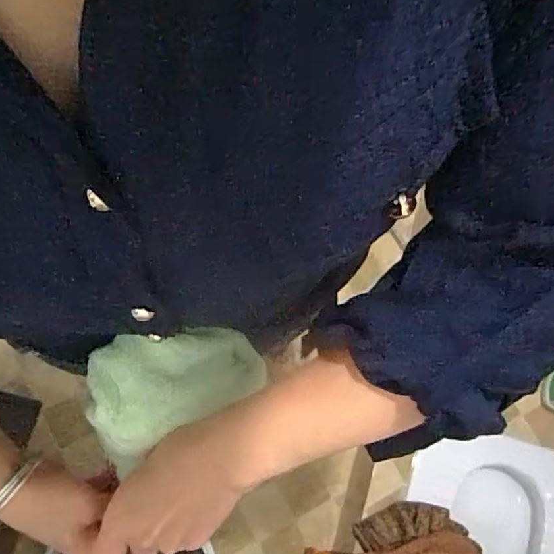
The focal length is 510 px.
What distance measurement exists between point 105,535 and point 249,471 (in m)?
0.115

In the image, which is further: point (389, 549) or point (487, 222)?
point (389, 549)

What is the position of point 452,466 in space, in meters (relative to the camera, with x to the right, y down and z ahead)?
(0.378, 0.414, 1.085)

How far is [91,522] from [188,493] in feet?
0.312

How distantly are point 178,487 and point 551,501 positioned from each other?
106.9cm

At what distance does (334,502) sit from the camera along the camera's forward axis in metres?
1.195

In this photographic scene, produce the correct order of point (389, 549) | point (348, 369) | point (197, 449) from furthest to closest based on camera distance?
point (389, 549)
point (197, 449)
point (348, 369)

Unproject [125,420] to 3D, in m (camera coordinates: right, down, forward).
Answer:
(-0.101, 0.096, 0.325)

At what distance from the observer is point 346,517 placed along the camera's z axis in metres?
1.173

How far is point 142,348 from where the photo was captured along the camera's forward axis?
345 millimetres

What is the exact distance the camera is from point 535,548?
3.521ft

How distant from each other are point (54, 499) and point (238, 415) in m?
0.161

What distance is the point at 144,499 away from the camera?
1.008 feet

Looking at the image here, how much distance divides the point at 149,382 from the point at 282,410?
0.104 m

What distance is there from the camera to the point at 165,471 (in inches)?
12.18

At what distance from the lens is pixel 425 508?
1.023 metres

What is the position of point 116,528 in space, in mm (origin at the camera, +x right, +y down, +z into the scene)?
(-105, 164, 309)

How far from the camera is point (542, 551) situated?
41.87 inches

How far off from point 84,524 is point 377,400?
236 millimetres

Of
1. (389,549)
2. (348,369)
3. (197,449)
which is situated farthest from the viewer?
(389,549)

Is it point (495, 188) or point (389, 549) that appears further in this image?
point (389, 549)

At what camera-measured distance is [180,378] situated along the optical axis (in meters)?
0.344

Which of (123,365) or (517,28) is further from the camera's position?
(123,365)
